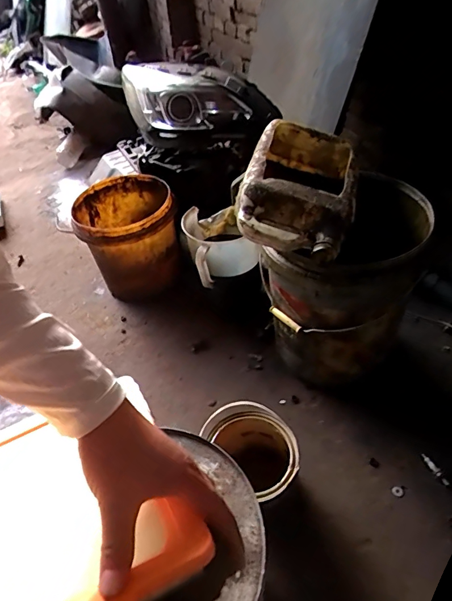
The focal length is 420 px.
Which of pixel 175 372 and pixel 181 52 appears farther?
pixel 181 52

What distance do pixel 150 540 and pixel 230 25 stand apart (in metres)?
2.22

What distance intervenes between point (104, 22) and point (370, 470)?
2.55m

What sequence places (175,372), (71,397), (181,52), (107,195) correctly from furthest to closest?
1. (181,52)
2. (107,195)
3. (175,372)
4. (71,397)

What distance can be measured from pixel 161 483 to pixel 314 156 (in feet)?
2.42

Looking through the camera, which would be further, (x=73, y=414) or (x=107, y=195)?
(x=107, y=195)

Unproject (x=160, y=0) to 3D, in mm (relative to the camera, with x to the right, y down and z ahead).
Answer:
(-350, -1618, 2288)

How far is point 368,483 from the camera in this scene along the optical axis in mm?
799

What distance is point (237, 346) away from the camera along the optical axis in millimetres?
1052

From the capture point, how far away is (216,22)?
2.09 metres

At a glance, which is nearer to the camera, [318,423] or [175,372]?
[318,423]

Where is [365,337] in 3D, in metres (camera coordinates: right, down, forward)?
(0.259, 0.069, 0.784)

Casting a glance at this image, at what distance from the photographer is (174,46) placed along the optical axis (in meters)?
2.30

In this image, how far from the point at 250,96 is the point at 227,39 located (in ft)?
3.46

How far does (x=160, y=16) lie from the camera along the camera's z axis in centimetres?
235.0

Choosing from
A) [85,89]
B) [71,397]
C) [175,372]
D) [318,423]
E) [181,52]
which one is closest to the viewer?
[71,397]

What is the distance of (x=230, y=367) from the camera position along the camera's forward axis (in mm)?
1030

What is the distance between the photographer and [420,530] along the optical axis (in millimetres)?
730

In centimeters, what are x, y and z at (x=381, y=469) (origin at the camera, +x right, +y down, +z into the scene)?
(29.8, 32.4, 81.0)

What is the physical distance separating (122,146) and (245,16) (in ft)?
3.10

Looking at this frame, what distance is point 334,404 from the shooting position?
903mm

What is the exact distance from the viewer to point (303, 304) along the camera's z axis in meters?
0.79

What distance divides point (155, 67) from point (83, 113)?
572mm
